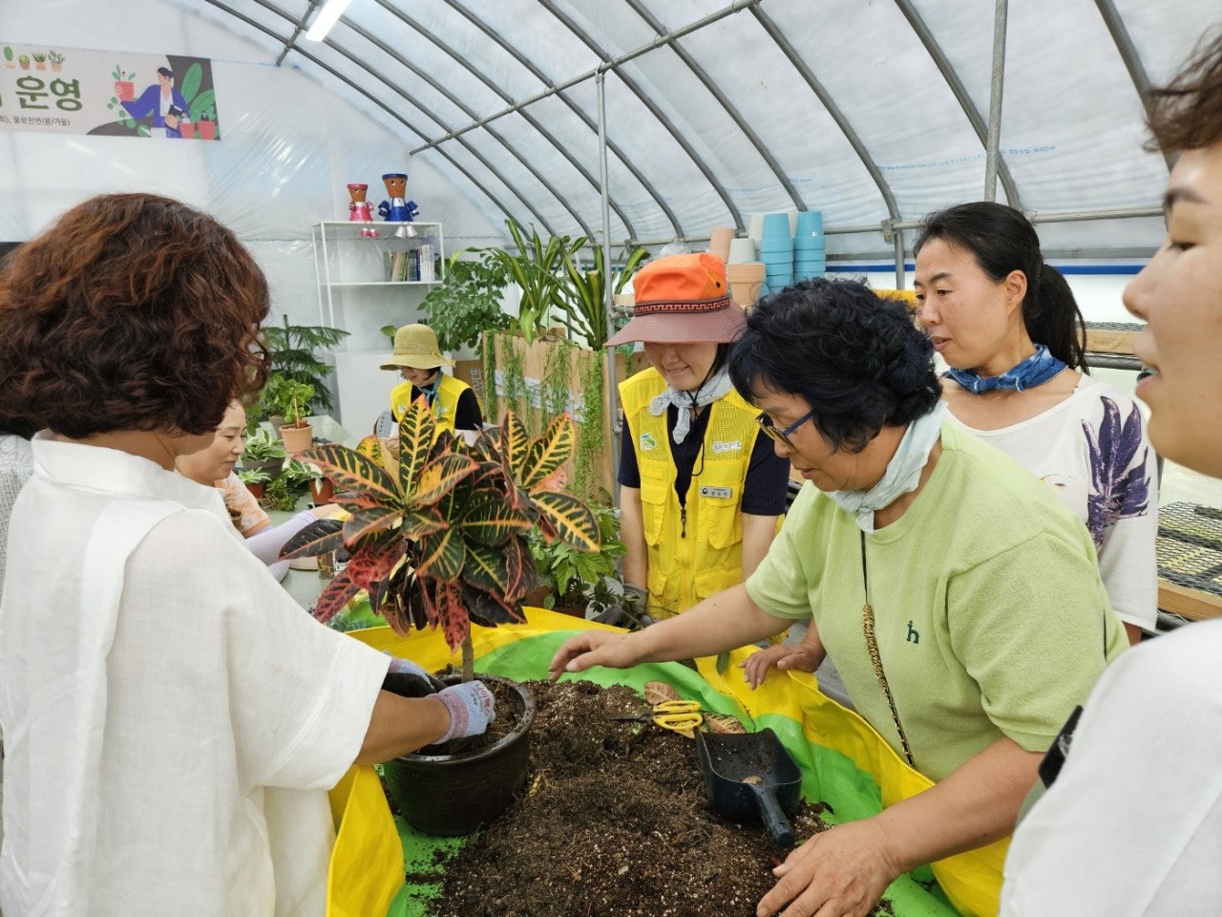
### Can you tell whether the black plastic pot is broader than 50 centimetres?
nope

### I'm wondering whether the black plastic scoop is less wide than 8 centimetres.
nope

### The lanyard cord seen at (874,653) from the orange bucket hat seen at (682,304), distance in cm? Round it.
102 centimetres

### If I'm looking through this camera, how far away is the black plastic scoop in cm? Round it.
131 centimetres

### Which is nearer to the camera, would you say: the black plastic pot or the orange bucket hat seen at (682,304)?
the black plastic pot

